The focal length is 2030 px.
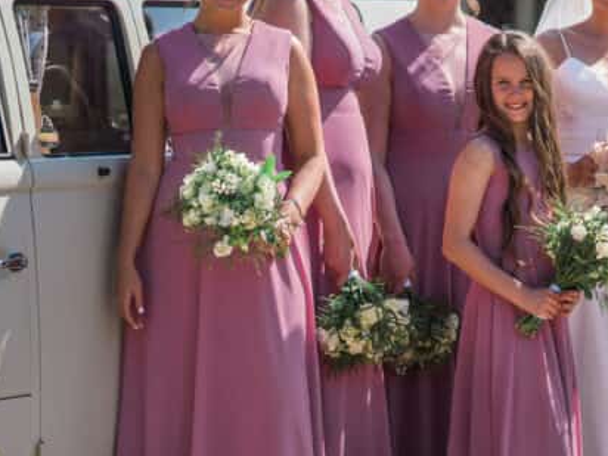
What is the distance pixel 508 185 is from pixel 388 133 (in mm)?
683

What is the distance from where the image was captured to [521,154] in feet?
22.9

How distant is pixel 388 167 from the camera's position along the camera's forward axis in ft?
24.5

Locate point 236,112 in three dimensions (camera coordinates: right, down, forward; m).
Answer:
(-0.22, -0.38, 6.65)

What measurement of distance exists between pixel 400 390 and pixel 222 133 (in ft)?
4.25

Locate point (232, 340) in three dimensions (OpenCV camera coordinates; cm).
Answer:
(-23, 36, 661)

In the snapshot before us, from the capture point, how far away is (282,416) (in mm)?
6597

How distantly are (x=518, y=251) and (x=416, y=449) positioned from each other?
931 mm

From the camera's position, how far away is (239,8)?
671 cm

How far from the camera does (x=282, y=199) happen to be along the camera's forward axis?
6.61 metres

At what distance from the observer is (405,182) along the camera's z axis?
293 inches

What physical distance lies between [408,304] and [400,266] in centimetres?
19

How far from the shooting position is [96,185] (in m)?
6.74

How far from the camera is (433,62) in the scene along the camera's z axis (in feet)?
24.3

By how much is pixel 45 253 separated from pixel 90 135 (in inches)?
20.8

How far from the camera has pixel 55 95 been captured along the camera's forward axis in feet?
21.9

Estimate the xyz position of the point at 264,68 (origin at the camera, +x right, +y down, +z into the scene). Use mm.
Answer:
(-129, -525, 6693)

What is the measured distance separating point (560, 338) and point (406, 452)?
0.83 metres
